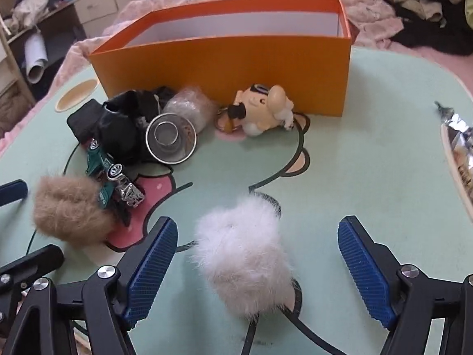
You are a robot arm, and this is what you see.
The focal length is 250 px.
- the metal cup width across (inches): 1.5
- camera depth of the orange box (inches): 6.9
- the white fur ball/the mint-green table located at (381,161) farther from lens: mint-green table
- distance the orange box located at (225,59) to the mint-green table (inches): 5.2
